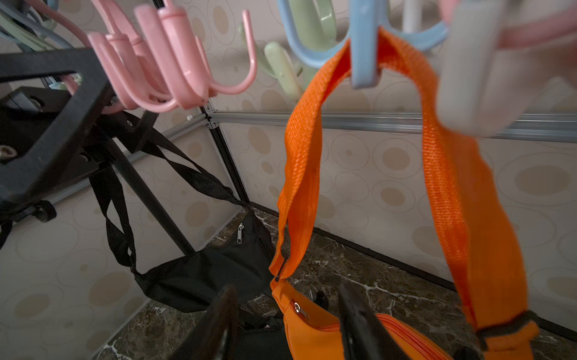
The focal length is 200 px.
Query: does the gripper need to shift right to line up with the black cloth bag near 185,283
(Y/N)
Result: N
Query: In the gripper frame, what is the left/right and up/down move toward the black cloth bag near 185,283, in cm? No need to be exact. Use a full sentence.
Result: To center the black cloth bag near 185,283 on the tool axis, the gripper moves 20 cm left and 26 cm down.
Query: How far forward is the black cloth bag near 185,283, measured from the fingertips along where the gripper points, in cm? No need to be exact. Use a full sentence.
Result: Only counting the approach direction, the black cloth bag near 185,283 is forward of the fingertip plane by 20 cm.
